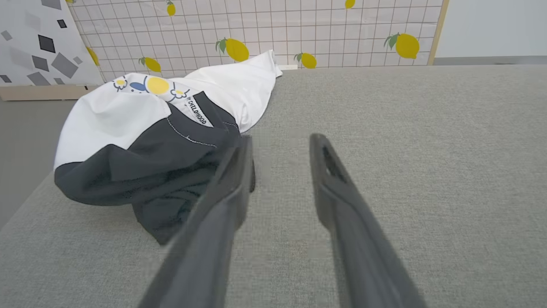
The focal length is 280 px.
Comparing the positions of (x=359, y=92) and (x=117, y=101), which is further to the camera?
(x=359, y=92)

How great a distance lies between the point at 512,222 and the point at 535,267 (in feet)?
0.123

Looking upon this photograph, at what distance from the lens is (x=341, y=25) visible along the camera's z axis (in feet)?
2.868

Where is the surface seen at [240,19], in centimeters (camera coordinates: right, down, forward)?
(-10.7, -44.2, 87.9)

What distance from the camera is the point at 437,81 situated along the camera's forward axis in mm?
417

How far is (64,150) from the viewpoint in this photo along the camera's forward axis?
235 mm

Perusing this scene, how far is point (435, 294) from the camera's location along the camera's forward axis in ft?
0.689

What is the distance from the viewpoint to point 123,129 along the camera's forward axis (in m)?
0.253

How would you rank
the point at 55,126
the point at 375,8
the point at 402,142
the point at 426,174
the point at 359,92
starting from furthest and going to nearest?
the point at 55,126, the point at 375,8, the point at 359,92, the point at 402,142, the point at 426,174

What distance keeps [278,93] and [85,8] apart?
89.2cm

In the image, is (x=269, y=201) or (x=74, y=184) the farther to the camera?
(x=269, y=201)

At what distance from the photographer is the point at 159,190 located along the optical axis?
0.783ft

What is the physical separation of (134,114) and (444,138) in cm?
32.5

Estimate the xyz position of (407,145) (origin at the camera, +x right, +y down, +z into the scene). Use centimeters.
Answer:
(14.6, -1.0, 30.9)

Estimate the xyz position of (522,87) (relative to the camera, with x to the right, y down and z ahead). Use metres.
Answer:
(0.359, -0.095, 0.389)

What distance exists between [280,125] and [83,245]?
23.5cm

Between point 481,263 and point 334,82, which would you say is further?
point 334,82

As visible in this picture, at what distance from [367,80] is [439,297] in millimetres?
313

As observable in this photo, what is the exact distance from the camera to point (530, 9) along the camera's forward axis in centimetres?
96.3

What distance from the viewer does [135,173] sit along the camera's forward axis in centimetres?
21.2

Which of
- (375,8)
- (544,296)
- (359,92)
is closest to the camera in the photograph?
(544,296)

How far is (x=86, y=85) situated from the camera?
1.073 m

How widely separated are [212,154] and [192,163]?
2.3cm
